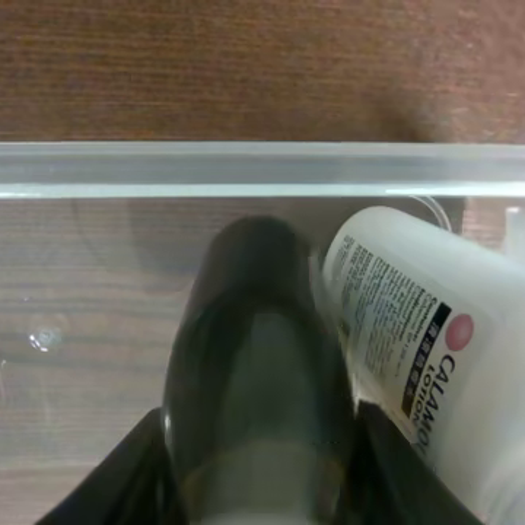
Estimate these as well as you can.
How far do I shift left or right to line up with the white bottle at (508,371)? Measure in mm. Right: 40 millimetres.
